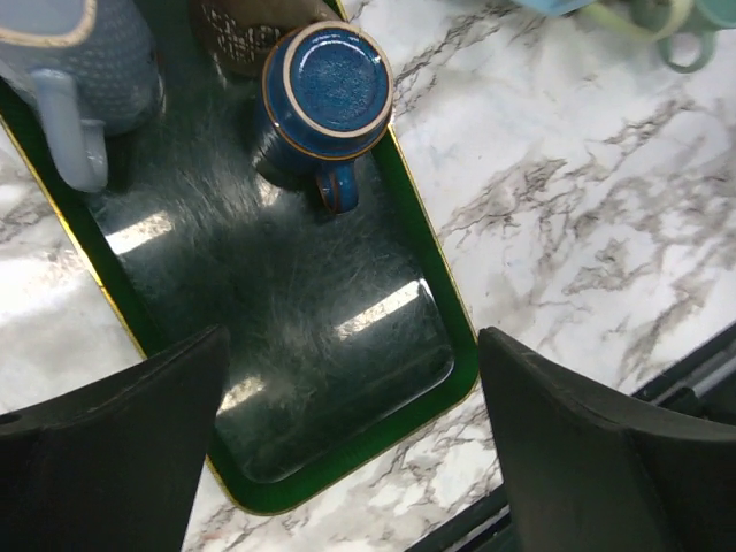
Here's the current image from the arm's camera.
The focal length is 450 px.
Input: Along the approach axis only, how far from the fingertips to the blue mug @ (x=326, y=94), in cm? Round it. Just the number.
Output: 11
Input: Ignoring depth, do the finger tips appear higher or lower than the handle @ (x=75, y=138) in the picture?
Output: lower
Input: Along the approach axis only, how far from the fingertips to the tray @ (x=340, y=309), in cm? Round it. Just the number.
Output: 9
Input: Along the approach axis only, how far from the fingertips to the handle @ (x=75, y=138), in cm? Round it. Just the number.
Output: 8
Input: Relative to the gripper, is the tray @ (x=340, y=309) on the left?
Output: yes
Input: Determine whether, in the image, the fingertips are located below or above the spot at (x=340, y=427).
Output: above
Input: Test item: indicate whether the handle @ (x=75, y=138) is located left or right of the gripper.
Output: left
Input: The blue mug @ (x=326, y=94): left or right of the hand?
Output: left
